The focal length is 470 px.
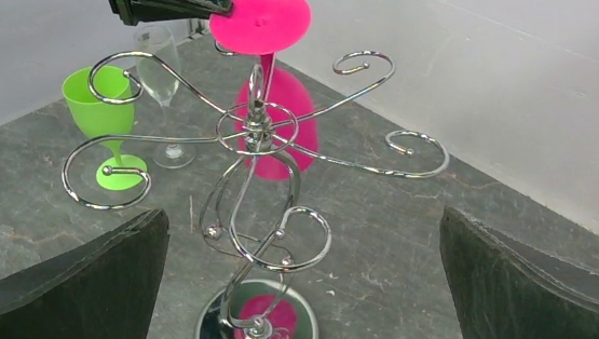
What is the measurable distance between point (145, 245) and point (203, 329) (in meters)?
0.442

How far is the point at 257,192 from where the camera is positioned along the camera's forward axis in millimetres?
710

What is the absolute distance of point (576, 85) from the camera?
62.9 centimetres

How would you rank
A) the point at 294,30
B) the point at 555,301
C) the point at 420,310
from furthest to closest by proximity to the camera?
the point at 420,310
the point at 294,30
the point at 555,301

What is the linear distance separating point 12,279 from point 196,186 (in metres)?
0.629

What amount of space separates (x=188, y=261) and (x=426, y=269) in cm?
32.0

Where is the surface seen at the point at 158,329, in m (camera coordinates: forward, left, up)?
(0.550, 0.166, -0.188)

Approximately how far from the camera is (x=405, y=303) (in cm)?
59.3

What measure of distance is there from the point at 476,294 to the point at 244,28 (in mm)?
272

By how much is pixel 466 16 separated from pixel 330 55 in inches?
10.98

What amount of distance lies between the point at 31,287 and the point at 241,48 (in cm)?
26.6

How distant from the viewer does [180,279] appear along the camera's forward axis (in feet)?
1.965

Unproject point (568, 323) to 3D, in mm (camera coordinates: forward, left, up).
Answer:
(76, -44, -25)

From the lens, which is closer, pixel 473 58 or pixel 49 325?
pixel 49 325

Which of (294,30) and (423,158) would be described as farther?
(423,158)

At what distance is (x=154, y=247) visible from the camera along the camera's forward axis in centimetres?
13.8

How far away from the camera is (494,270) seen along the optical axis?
4.13 inches

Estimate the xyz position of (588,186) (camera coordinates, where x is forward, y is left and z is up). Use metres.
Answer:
(0.689, -0.434, -0.025)

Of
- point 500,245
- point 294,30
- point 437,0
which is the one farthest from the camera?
point 437,0

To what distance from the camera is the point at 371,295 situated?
59.9 cm

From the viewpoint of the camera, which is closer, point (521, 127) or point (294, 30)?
point (294, 30)

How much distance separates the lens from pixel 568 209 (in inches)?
28.39

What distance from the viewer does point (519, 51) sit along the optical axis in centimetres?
65.6
